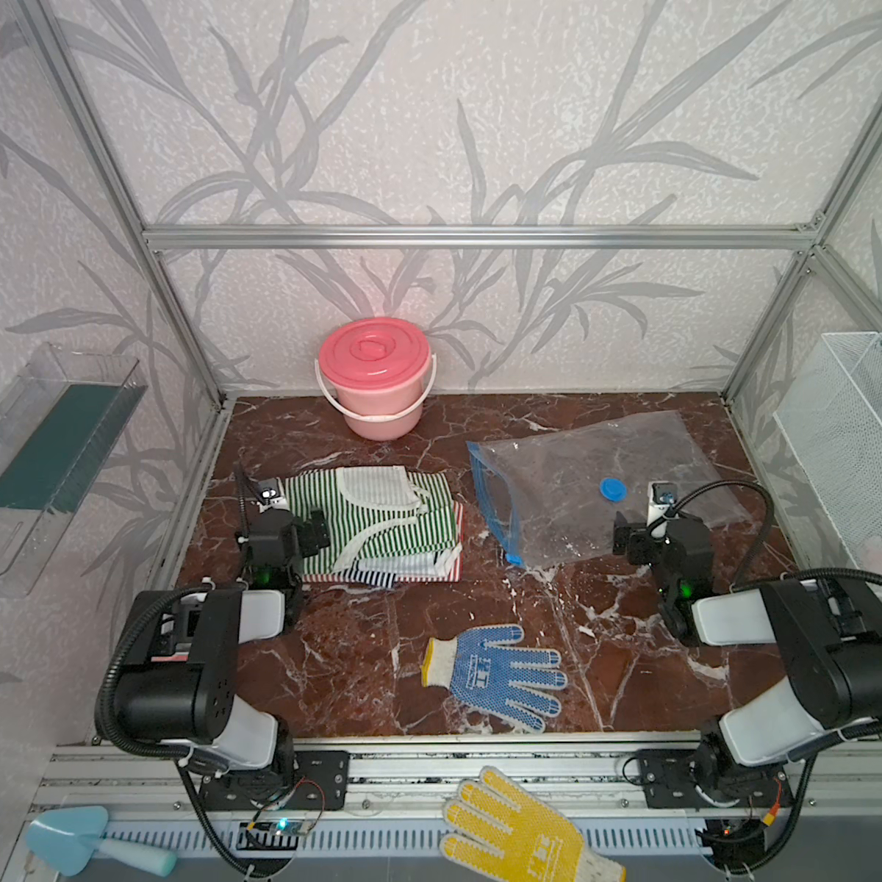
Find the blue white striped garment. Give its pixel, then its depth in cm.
(379, 572), 92.0 cm
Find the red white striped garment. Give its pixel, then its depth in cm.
(459, 514), 102.0 cm
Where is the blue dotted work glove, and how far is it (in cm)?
(480, 667), 84.8 cm
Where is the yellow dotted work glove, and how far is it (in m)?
(514, 835), 0.704 m
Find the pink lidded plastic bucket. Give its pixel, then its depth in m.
(378, 373), 1.010 m
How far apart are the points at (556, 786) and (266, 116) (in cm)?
106.7
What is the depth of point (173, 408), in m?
1.117
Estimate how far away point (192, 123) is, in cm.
83.5
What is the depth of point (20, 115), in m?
0.718
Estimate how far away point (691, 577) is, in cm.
73.7
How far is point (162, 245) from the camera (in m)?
0.958
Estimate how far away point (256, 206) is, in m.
0.937
